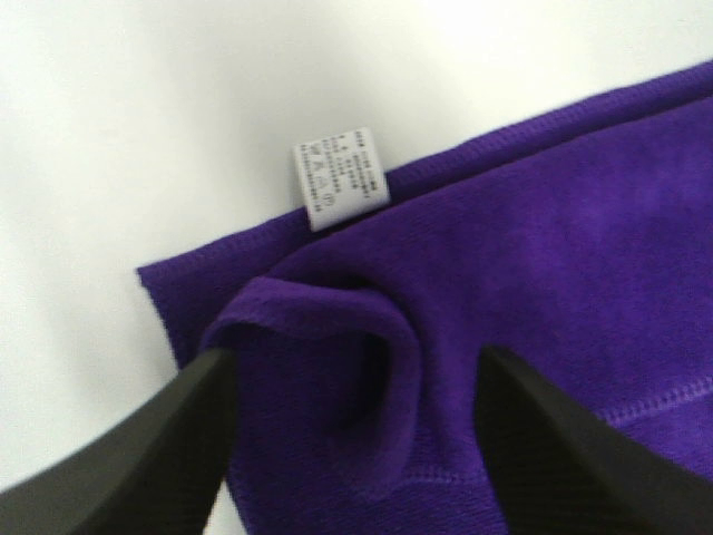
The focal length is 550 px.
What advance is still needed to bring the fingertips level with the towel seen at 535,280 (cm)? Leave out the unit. 5.4
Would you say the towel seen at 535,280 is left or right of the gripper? right
